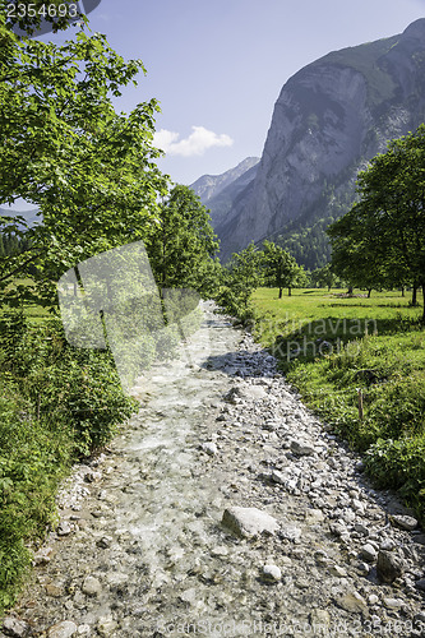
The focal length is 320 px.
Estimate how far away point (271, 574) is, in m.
5.252
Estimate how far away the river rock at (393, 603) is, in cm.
473.8
